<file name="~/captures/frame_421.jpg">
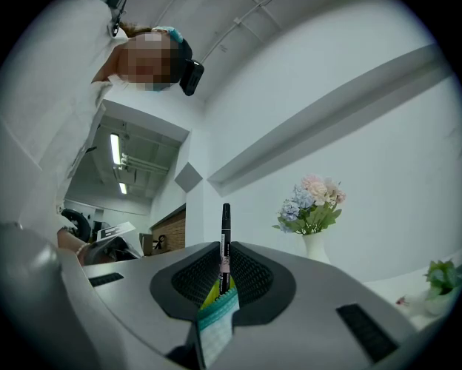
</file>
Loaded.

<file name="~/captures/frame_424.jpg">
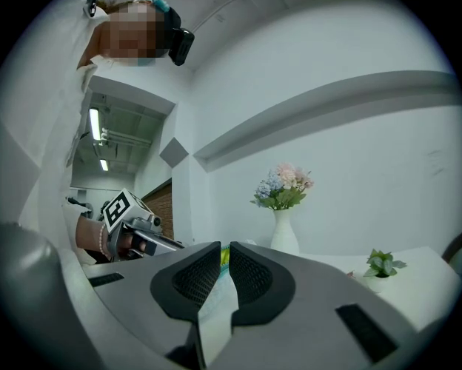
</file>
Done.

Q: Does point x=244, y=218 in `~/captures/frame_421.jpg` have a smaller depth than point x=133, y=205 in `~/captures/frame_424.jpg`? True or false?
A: false
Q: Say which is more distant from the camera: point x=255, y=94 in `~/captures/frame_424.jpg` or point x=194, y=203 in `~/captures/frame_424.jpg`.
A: point x=194, y=203 in `~/captures/frame_424.jpg`
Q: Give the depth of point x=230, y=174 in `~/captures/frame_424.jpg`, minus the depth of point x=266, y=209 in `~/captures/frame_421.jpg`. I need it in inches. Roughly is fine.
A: 8 inches
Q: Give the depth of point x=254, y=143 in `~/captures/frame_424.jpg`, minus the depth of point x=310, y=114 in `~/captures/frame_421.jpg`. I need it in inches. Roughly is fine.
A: 11 inches
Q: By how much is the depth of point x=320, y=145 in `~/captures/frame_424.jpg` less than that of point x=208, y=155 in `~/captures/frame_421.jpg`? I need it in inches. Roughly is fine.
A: 22 inches
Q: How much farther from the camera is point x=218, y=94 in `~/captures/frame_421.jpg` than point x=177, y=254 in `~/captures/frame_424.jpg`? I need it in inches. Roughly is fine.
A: 51 inches
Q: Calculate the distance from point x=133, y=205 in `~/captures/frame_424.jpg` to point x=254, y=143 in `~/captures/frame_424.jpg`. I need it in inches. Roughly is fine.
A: around 29 inches
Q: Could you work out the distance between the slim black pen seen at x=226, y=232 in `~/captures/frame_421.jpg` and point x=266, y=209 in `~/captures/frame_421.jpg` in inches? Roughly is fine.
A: around 23 inches
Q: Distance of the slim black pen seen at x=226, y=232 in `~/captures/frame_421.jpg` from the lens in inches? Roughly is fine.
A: around 5 inches
